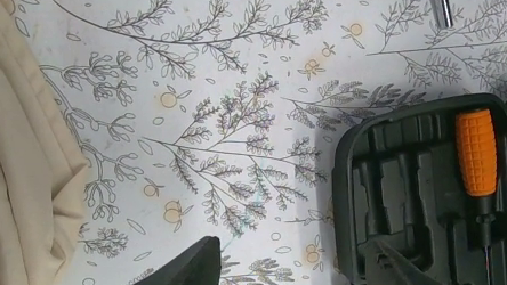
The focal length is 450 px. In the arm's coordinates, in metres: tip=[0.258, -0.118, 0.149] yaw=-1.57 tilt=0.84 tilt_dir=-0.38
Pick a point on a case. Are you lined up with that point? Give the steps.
Case: pixel (399, 195)
Spot straight below the gripper: (208, 196)
Offset right in the image ≈ 0.122 m
Offset up in the image ≈ -0.002 m
Image right, in the arm's axes = (cos(yaw), sin(yaw)) = (cos(-1.57), sin(-1.57)) = (0.001, -1.000)
Image up, in the arm's axes = (-sin(yaw), cos(yaw)) = (1.000, 0.001)
Move = offset right · image right + offset up · image up = 0.122 · (0.001, -1.000) + (-0.002) · (1.000, 0.001) = (-0.002, -0.122) m
New position = tip + move = (0.258, -0.118) + (-0.002, -0.122) = (0.256, -0.240) m
Length of the move = √((-0.002)² + (-0.122)²) = 0.122 m
Lined up (within 0.02 m)? 0.122 ≥ 0.02, so no
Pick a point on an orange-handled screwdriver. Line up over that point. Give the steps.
Orange-handled screwdriver: pixel (475, 140)
Spot straight below the gripper: (208, 196)
Offset right in the image ≈ 0.182 m
Offset up in the image ≈ 0.035 m
Image right, in the arm's axes = (cos(yaw), sin(yaw)) = (cos(-1.57), sin(-1.57)) = (0.001, -1.000)
Image up, in the arm's axes = (-sin(yaw), cos(yaw)) = (1.000, 0.001)
Move = offset right · image right + offset up · image up = 0.182 · (0.001, -1.000) + 0.035 · (1.000, 0.001) = (0.035, -0.182) m
New position = tip + move = (0.258, -0.118) + (0.035, -0.182) = (0.293, -0.300) m
Length of the move = √(0.035² + (-0.182)²) = 0.185 m
Lined up already (within 0.02 m)? 0.185 ≥ 0.02, so no
